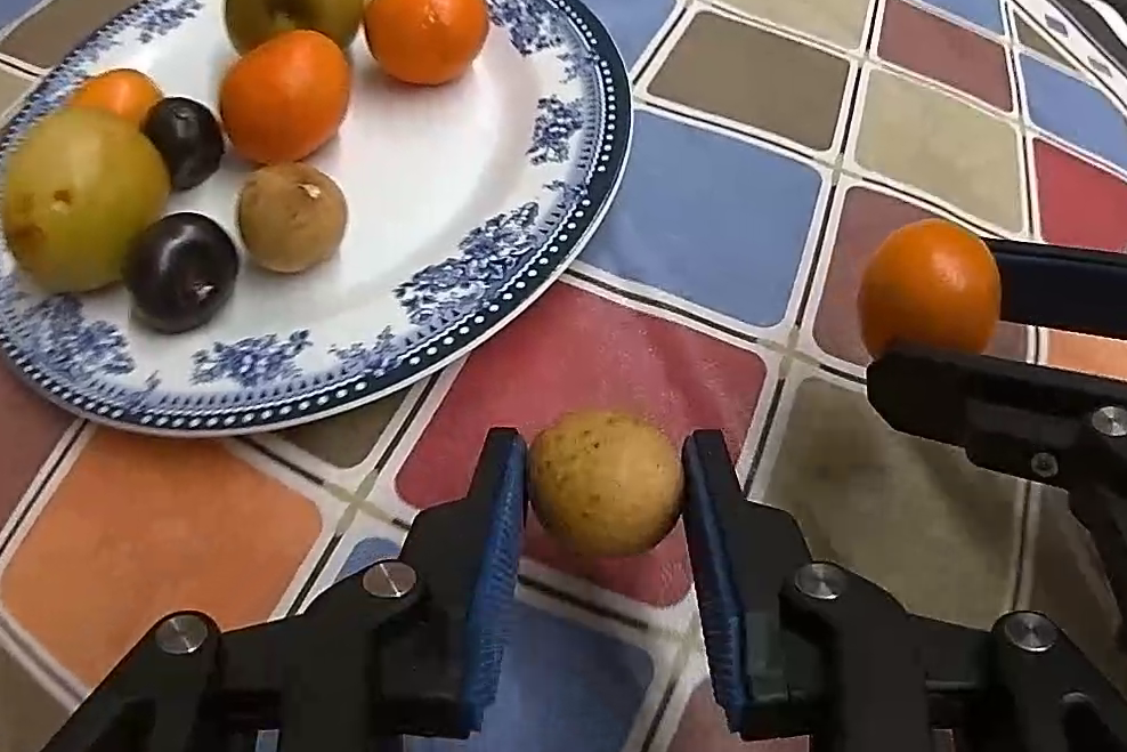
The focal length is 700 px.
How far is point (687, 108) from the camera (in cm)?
22.4
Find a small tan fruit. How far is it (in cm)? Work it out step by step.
Position in the image: (601, 472)
Edges: (606, 411), (606, 556)
Size in pixels = 556 - 411 = 145 px
Real size ~ 2.4 cm
Distance = focal length * real size / size in pixels = 700 * 2.4 / 145 = 11.6 cm
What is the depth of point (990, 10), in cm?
31.2
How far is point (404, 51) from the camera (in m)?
0.20
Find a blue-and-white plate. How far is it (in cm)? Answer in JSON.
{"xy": [475, 184], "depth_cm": 18.9}
